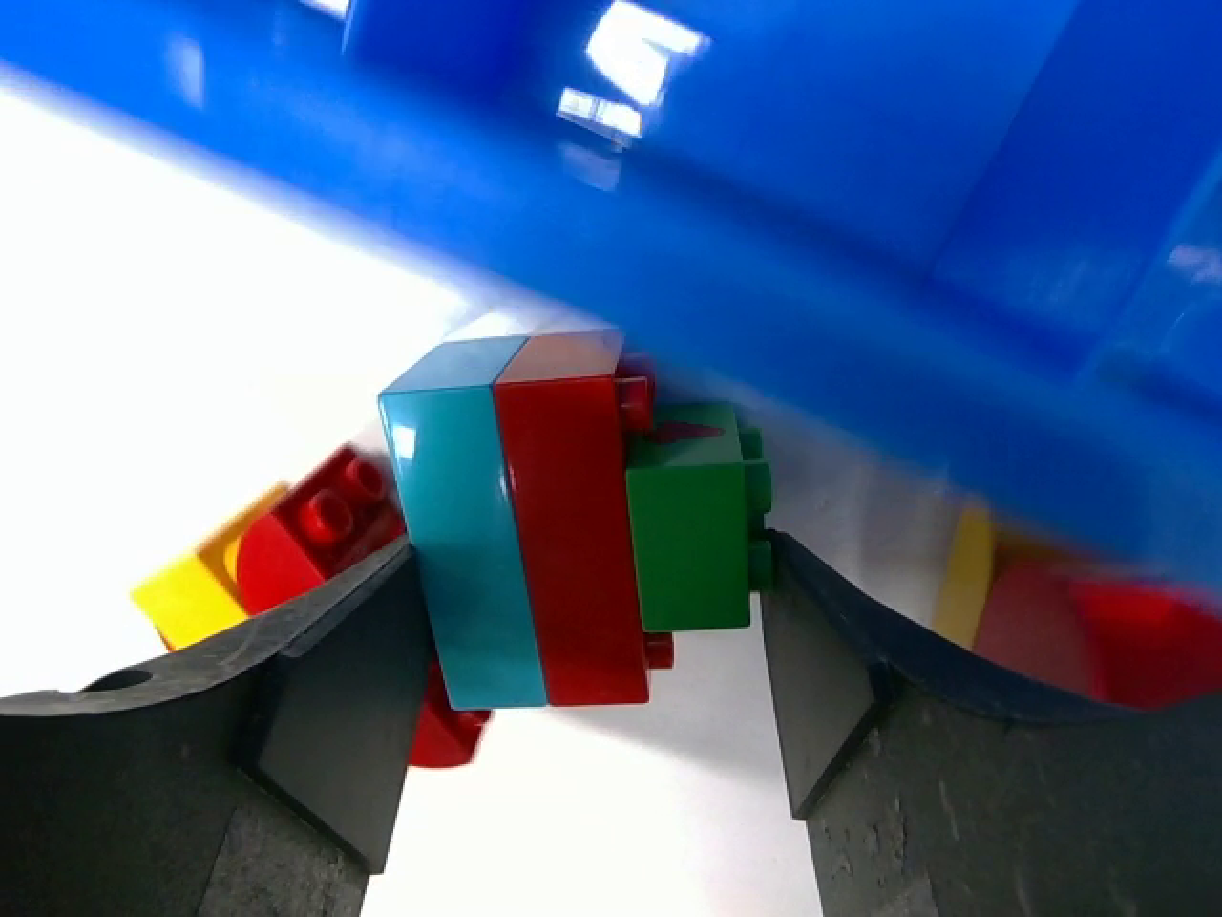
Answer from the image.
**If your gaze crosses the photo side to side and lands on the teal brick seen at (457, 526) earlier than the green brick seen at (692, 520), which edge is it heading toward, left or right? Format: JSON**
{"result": "right"}

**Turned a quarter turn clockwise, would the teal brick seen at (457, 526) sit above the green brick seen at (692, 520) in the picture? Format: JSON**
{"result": "yes"}

